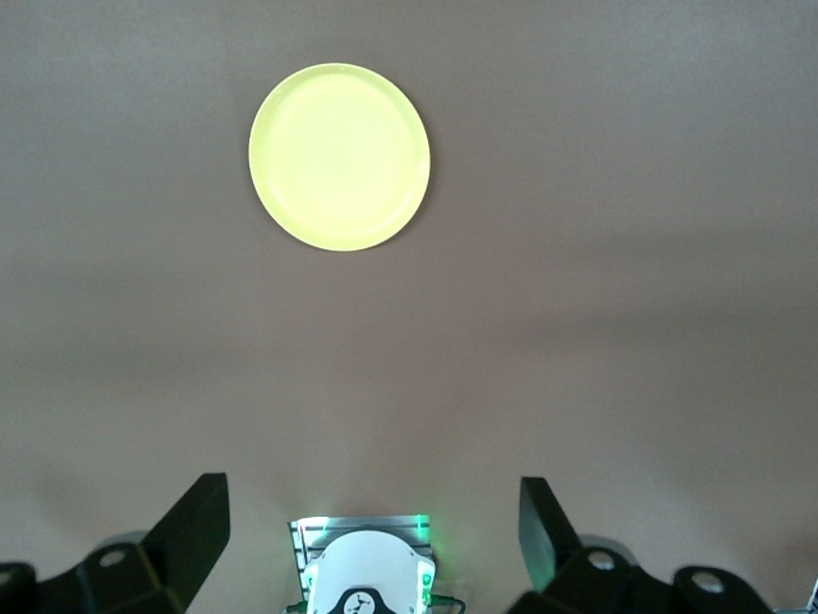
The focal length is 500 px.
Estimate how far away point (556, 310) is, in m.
0.578
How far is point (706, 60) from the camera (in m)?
0.487
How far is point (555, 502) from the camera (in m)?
0.130
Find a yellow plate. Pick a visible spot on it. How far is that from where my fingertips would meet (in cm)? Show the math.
Where the fingertips would meet: pixel (379, 489), depth ~ 16.4 cm
Yellow plate: pixel (339, 143), depth ~ 51.2 cm
Forward = object depth - fingertip depth = 51.2 - 16.4 = 34.8 cm
Right of the fingertips ~ -6.5 cm
Down from the fingertips ~ -23.1 cm
Total distance = sqrt(forward**2 + right**2 + down**2) = sqrt(34.8**2 + (-6.5)**2 + (-23.1)**2) = 42.3 cm
